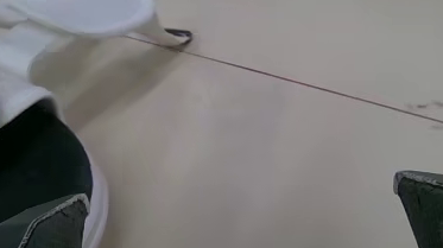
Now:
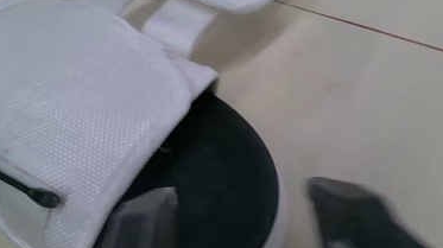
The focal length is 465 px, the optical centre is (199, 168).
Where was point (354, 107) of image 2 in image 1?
[235, 141]
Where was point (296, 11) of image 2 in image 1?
[188, 57]
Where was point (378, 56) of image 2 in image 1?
[256, 95]
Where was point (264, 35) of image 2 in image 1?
[159, 80]
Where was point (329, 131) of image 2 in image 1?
[213, 163]
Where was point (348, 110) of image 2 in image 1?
[230, 145]
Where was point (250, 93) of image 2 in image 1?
[145, 133]
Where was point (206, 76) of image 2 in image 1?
moved
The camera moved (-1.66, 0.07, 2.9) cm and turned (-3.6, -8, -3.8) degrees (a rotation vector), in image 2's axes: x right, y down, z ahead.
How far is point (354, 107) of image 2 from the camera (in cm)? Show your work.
In image 1: (235, 141)
Lens distortion: small
With the camera's turn undone = (235, 141) rotated by (3.6, 8, 3.8) degrees = (305, 115)
Parallax in x = 305 − 354 = -49 px
Pixels from centre = 305 − 199 = 106 px
Depth = (focal length × move right − pixels from centre × move ahead) / parallax = (465 × (-1.66) − 106 × 2.9) / (-49) = (-771.9 − 307.4) / (-49) = -1079.3 / (-49) = 22.0 cm
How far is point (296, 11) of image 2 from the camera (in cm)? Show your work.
In image 1: (188, 57)
Lens distortion: small
With the camera's turn undone = (188, 57) rotated by (3.6, 8, 3.8) degrees = (262, 26)
Parallax in x = 262 − 296 = -34 px
Pixels from centre = 262 − 199 = 63 px
Depth = (focal length × move right − pixels from centre × move ahead) / parallax = (465 × (-1.66) − 63 × 2.9) / (-34) = (-771.9 − 182.7) / (-34) = -954.6 / (-34) = 28.1 cm
